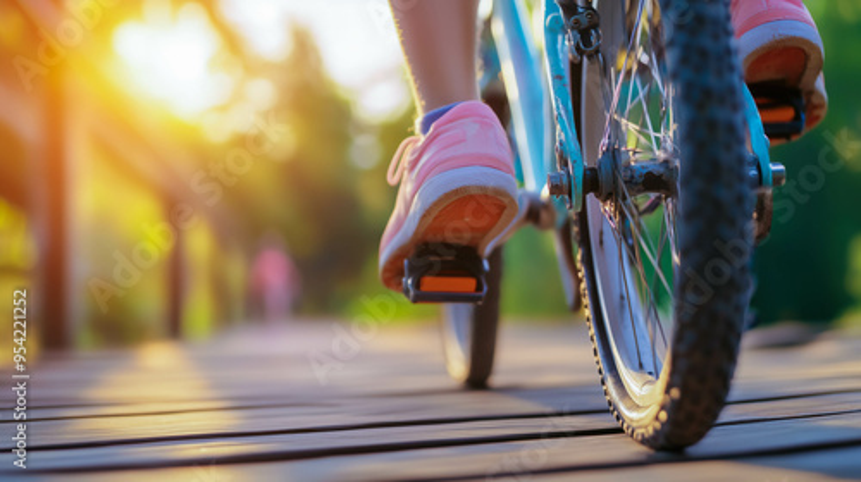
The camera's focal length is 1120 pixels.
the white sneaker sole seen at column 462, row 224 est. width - 79 mm
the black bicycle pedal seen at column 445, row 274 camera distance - 1008 mm
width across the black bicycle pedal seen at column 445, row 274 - 73 mm
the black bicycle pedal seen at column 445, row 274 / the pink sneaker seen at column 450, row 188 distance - 107 mm
